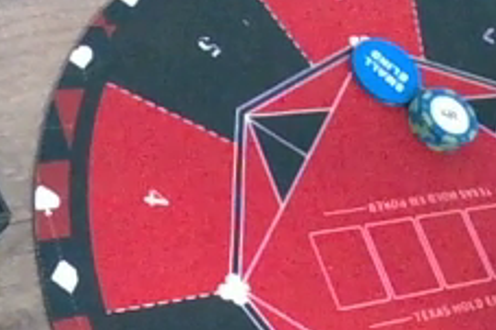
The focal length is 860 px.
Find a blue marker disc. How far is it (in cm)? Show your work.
Position in the image: (383, 68)
Edges: (352, 54), (418, 88)
Size in pixels = √((418 - 352)² + (88 - 54)²) = 74 px
Physical size ≈ 4.7 cm
Depth = focal length × physical size / size in pixels = 860 × 4.7 / 74 = 54.6 cm
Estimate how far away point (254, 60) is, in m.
0.507
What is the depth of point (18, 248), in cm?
41.2
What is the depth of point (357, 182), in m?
0.493
